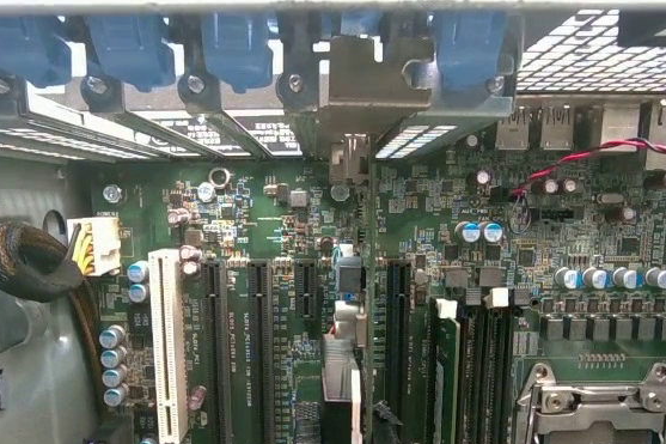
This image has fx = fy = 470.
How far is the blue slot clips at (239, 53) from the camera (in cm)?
8.2
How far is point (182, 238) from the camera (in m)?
0.209
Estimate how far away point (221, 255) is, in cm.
21.1
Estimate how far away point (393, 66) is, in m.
0.091
